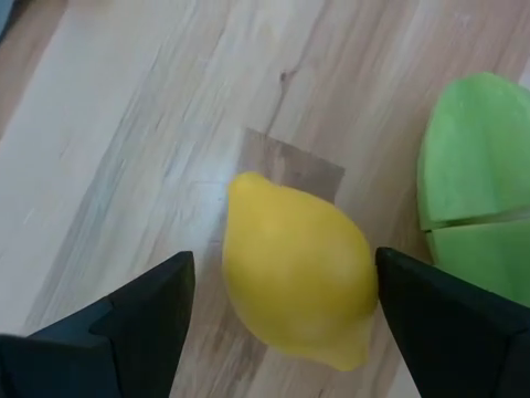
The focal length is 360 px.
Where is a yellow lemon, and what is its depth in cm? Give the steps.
Pixel: (300, 271)
Endpoints: (283, 351), (312, 195)
Span in pixels = √((312 − 283)² + (351 − 195)²) = 159 px
Actual span ≈ 4.6 cm
Distance from the camera = focal length × actual span / span in pixels = 360 × 4.6 / 159 = 10.4 cm
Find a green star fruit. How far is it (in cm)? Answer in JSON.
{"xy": [506, 210], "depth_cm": 9.1}
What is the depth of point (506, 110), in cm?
9.7
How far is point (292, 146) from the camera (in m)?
0.13
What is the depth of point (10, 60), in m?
0.15
